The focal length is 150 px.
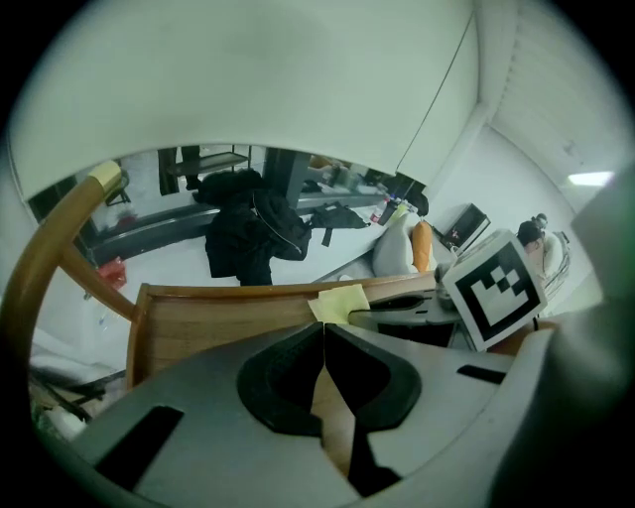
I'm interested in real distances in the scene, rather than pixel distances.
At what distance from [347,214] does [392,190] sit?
4.227 ft

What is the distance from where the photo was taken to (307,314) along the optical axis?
0.18m

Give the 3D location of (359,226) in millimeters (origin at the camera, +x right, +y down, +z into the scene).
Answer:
(254, -159, 941)

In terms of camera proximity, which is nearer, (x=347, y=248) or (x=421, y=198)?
(x=347, y=248)

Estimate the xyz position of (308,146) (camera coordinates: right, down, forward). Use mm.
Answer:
(-42, -361, 452)

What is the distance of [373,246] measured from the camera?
1.32 m

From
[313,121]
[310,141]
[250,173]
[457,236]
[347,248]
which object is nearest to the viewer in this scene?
[313,121]

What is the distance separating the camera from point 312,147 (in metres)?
0.46

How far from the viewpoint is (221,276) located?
433 millimetres

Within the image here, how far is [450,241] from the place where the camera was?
256.4 cm

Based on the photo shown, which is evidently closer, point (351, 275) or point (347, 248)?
point (347, 248)

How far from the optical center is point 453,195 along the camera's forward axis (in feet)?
7.56

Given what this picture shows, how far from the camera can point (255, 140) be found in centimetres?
33.7

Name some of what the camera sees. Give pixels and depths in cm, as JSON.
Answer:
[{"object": "cloth", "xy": [337, 301], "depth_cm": 18.6}]

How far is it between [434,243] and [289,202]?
296.1 cm

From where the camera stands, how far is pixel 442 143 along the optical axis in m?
1.19

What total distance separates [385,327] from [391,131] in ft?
3.06

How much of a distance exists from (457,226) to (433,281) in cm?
330.9
